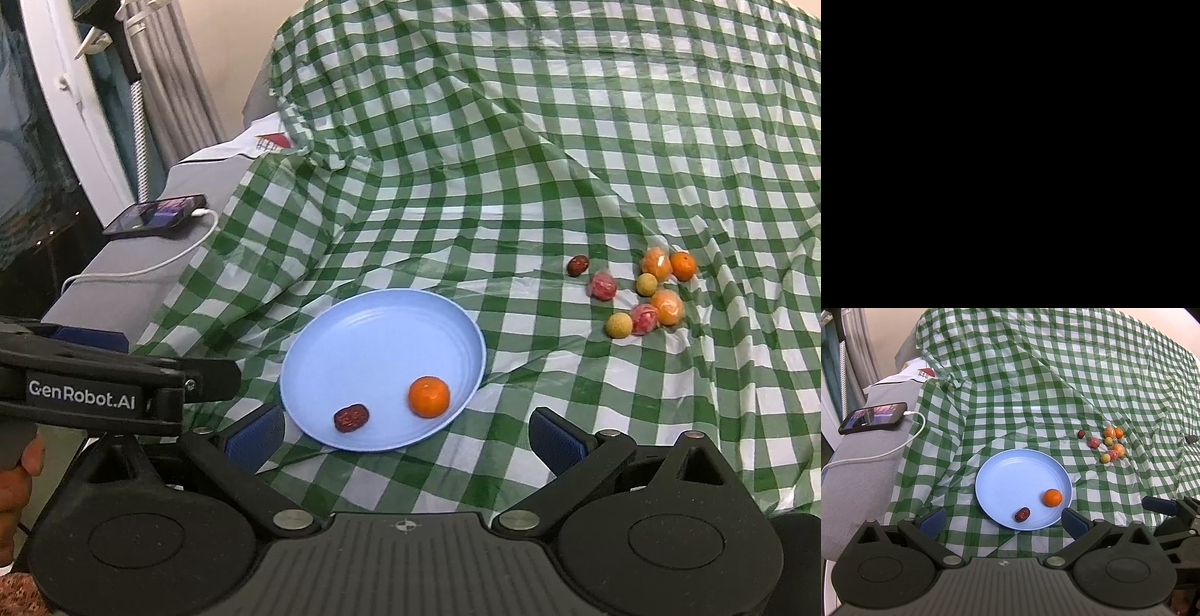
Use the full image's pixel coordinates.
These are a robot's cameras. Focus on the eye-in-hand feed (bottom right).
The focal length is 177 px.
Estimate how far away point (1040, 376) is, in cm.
52.7
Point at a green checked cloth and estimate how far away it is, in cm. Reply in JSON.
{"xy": [1034, 391], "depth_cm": 55.7}
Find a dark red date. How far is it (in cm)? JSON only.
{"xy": [1022, 514], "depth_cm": 31.0}
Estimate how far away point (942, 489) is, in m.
0.352
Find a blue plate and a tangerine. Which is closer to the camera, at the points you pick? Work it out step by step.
Blue plate: pixel (1010, 474), depth ≈ 38.6 cm
Tangerine: pixel (1052, 497), depth ≈ 32.8 cm
Comparison: 32.8 < 38.6
Answer: tangerine
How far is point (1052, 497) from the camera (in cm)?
32.7
